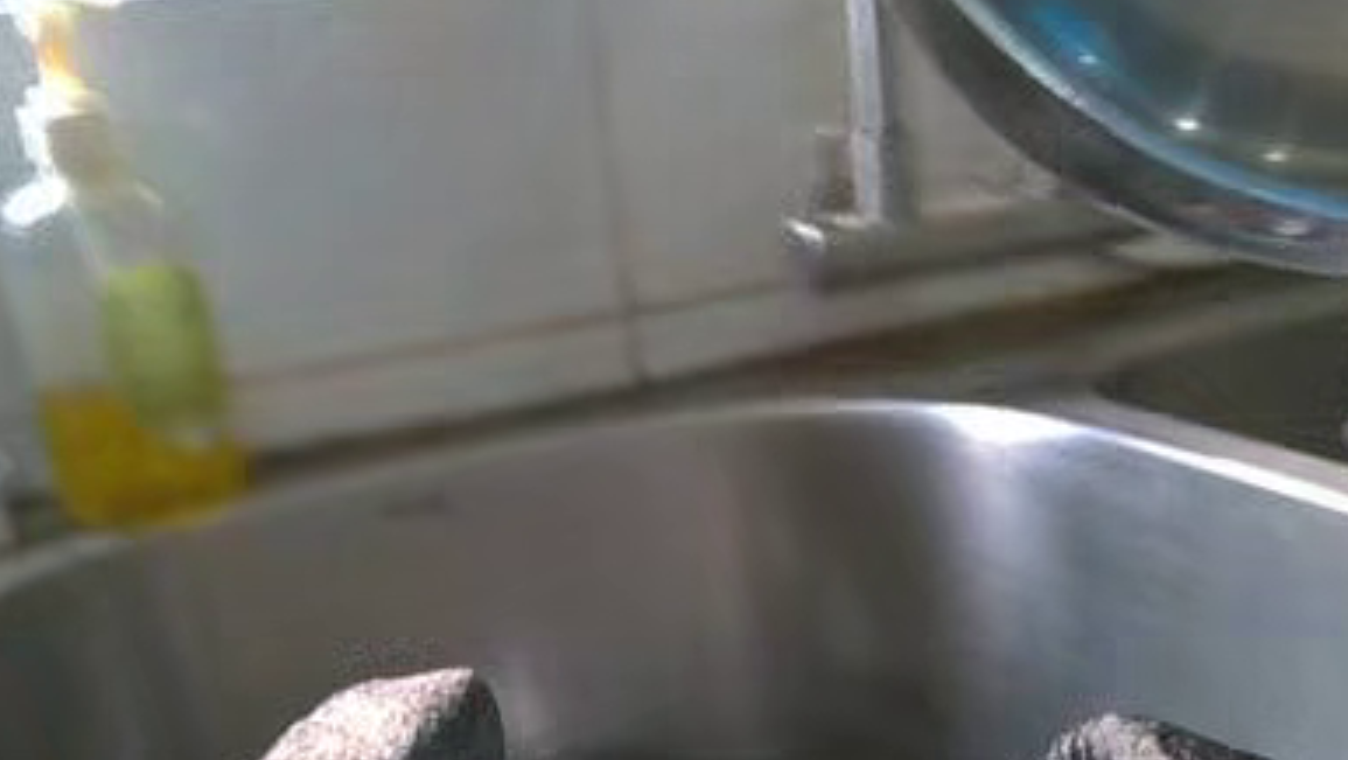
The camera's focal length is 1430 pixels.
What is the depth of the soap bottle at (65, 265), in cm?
51.5
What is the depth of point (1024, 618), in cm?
56.4
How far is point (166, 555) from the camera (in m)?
0.544
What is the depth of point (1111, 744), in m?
0.096
